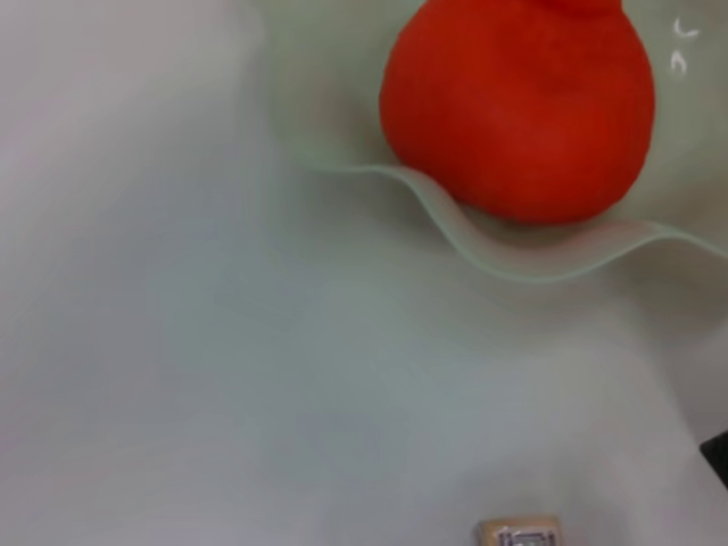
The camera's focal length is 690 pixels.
By what amount is the surface at (709, 108) deeper than the spot at (519, 108)?
6.8 centimeters
Find the depth of the surface at (694, 281).
23.6 centimeters
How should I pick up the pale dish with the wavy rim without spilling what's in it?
Grip it gently by the rim or sides and keep it level so the red item doesn't roll out.
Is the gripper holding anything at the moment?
Nothing that can be seen
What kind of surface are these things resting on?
They are on a plain, smooth-looking, light grey or whitish surface.
What depth would a depth sensor at the camera report for the surface at (220, 105)?
26.7 centimeters
